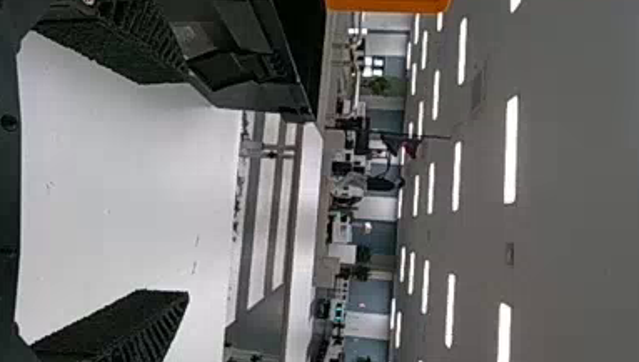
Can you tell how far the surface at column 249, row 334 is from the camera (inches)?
133.3
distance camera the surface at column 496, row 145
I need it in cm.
483.3
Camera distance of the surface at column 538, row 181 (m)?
3.596
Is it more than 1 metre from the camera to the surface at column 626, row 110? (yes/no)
yes
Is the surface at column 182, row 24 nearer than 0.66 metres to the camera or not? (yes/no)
yes
